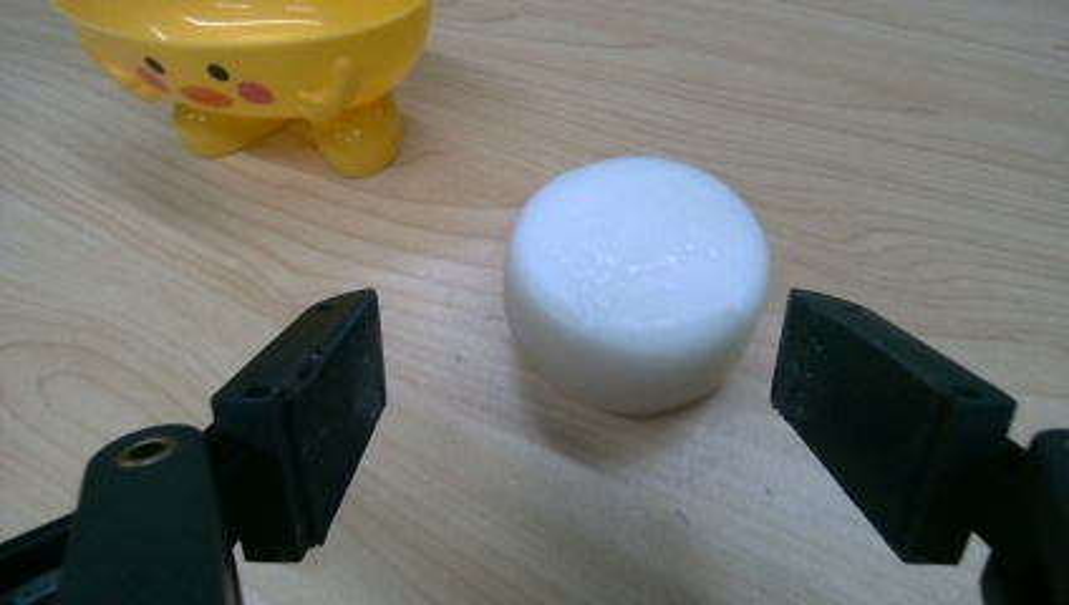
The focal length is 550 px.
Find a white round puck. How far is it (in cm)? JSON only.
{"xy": [639, 278], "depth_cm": 12.6}
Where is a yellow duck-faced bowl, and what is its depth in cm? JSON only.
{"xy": [253, 69], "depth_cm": 15.5}
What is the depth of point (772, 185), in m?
0.189
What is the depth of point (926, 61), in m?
0.225
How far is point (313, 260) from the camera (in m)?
0.179
